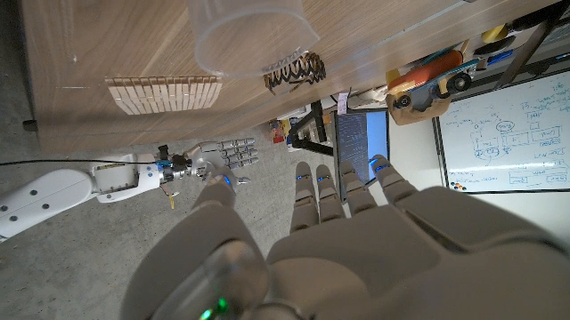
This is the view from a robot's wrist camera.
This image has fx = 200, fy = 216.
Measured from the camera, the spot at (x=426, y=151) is one hundred ninety-eight centimetres away.
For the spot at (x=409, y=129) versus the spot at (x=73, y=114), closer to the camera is the spot at (x=73, y=114).
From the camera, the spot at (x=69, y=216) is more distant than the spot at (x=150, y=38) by forty-two centimetres.
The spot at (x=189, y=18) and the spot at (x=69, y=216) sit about eighty-one centimetres from each other.
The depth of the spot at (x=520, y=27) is fifty-four centimetres.
